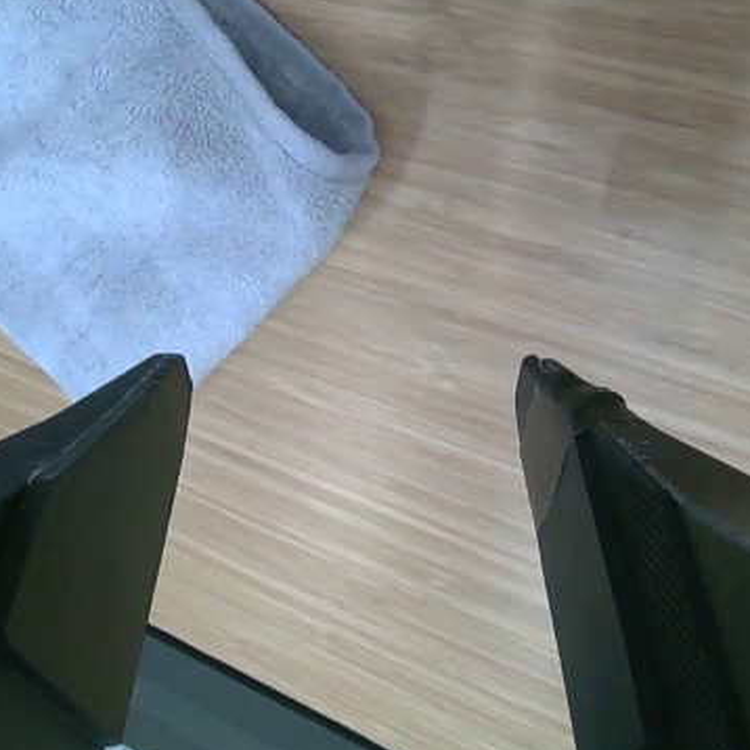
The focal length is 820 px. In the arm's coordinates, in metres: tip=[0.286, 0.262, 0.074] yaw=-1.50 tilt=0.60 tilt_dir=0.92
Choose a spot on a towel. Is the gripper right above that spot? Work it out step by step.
Towel: pixel (97, 137)
Going straight down, the gripper lands at: (467, 242)
Gap right in the image ≈ -0.095 m
Gap up in the image ≈ 0.018 m
Image right, in the arm's axes = (cos(yaw), sin(yaw)) = (cos(-1.50), sin(-1.50)) = (0.071, -0.997)
Image up, in the arm's axes = (-sin(yaw), cos(yaw)) = (0.997, 0.071)
Move = gap right × image right + gap up × image up = -0.095 × (0.071, -0.997) + 0.018 × (0.997, 0.071) = (0.011, 0.096) m
Goal = tip + move = (0.286, 0.262) + (0.011, 0.096) = (0.297, 0.358) m
Distance to move = √(0.011² + 0.096²) = 0.097 m
Lined up (within 0.02 m)? 0.097 ≥ 0.02, so no
